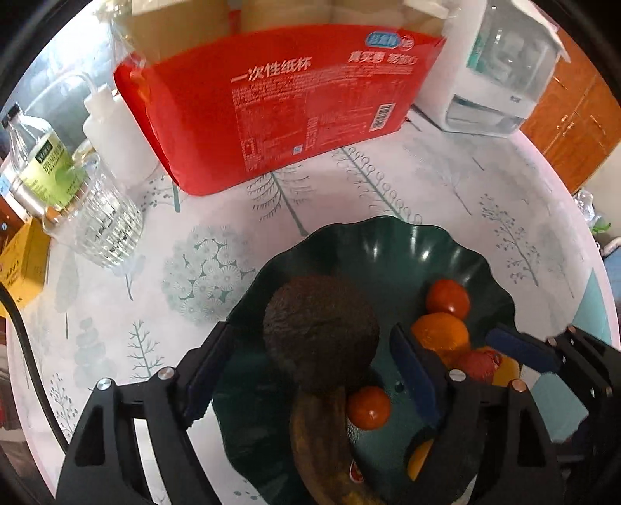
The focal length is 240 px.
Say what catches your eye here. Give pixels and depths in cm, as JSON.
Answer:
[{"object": "tablecloth", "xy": [446, 186], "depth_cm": 22.7}, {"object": "green bowl", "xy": [388, 241], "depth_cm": 17.4}, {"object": "brown banana", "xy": [321, 434], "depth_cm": 10.7}, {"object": "avocado", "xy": [320, 330], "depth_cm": 10.3}]

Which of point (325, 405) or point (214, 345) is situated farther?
point (325, 405)

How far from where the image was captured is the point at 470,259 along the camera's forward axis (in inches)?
6.51

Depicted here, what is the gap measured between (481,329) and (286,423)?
0.168 meters

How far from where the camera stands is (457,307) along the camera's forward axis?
14.4cm

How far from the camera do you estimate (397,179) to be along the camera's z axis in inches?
8.88

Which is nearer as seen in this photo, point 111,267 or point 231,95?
point 231,95

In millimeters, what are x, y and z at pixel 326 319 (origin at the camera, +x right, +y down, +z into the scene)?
(8, 25, 104)

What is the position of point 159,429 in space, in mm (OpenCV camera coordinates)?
(-43, 48, 46)

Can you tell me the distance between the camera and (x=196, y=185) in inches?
7.52

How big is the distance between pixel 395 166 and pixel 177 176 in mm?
221

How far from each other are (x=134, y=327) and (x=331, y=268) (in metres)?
0.174

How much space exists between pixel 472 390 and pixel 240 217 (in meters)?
0.202

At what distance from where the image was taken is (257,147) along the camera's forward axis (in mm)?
179

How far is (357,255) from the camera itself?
0.565 ft

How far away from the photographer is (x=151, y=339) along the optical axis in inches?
6.18

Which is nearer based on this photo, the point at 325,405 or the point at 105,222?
the point at 325,405

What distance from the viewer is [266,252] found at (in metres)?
0.190
